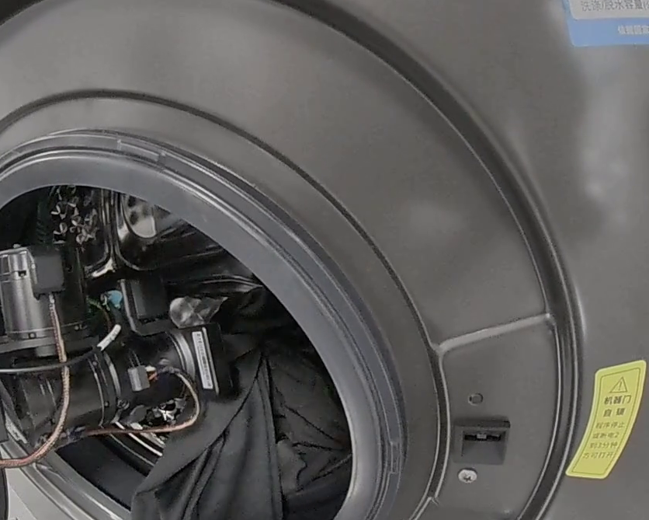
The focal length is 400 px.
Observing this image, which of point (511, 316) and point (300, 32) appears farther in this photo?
point (511, 316)

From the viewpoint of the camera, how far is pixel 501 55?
0.343ft

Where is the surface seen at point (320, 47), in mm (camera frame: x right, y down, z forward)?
(1, -63, 117)

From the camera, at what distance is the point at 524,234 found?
124mm

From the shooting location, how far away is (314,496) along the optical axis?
0.270 m

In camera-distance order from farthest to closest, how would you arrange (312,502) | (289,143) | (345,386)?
(312,502)
(345,386)
(289,143)

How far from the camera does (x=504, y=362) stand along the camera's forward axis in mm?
143

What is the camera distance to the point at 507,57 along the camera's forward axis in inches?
4.11

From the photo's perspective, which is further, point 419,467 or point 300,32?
point 419,467

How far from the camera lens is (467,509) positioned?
0.172 meters

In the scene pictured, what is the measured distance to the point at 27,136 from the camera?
155 mm

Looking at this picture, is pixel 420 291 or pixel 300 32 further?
pixel 420 291

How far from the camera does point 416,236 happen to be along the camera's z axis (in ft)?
0.446

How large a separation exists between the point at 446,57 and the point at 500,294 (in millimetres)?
74

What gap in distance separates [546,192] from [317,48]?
0.076 meters

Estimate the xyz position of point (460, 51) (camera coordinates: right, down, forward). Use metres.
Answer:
(0.039, -0.056, 0.107)

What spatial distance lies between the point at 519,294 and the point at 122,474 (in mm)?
347

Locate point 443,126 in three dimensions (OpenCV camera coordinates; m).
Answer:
(0.035, -0.038, 0.118)

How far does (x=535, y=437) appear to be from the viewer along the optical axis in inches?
5.82

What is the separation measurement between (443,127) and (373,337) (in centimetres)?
7.6

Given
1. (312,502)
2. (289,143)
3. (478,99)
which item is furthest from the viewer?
(312,502)

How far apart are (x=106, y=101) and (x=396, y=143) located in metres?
0.110

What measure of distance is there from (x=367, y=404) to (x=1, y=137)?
0.217 meters
